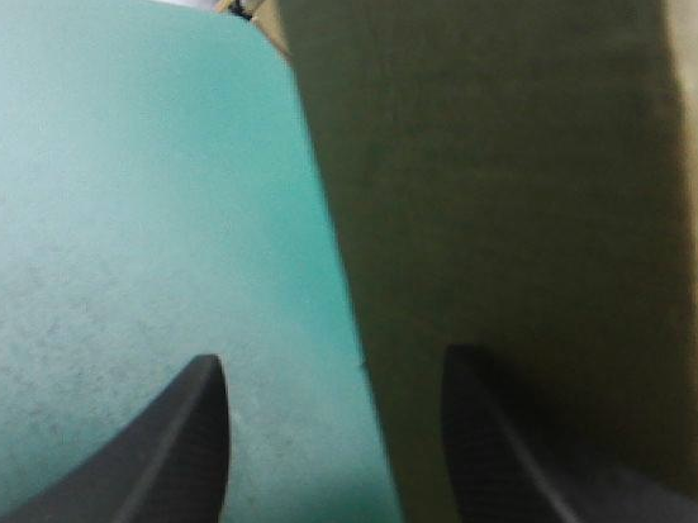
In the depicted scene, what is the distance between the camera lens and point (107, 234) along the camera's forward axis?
43.8 cm

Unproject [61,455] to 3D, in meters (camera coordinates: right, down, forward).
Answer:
(-0.145, 0.098, 0.319)

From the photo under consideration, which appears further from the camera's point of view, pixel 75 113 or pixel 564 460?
pixel 75 113

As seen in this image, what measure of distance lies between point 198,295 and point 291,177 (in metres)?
0.27

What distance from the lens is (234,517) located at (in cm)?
36.2

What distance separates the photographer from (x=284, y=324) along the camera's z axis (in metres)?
0.51

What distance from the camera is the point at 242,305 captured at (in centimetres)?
48.8

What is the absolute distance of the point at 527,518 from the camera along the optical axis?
3.08 inches

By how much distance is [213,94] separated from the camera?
0.70m

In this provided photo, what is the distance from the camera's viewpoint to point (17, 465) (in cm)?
30.1

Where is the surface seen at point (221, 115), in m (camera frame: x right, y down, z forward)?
(-0.140, -0.160, 0.677)

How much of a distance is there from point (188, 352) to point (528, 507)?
1.209ft

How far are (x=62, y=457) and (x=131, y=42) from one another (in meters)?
0.47

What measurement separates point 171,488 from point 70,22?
61.8 centimetres

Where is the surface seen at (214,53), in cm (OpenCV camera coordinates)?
(-17.0, -26.3, 77.8)

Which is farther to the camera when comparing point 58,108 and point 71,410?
point 58,108

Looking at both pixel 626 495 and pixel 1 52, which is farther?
pixel 1 52

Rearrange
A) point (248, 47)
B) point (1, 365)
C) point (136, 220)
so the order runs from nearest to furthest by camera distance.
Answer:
point (1, 365), point (136, 220), point (248, 47)

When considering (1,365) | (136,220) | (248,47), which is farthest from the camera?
(248,47)

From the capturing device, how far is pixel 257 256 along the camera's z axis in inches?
21.47

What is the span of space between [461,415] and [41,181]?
40.5 centimetres

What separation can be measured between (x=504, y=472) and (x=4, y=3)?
0.61 metres

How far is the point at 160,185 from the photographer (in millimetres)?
517
